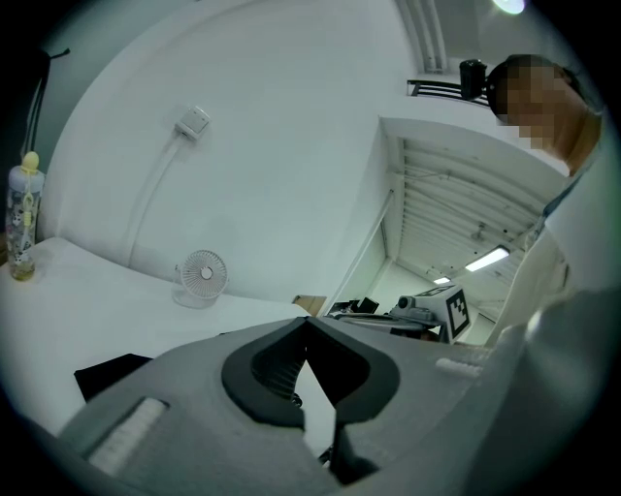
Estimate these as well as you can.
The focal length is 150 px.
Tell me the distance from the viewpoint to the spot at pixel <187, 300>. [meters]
0.37 m
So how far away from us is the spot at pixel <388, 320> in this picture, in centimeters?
18 cm
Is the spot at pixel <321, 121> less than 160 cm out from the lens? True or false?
true
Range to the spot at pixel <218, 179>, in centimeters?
46 cm
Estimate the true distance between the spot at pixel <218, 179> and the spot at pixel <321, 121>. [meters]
0.63 m
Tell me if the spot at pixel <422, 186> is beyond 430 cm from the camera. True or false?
false
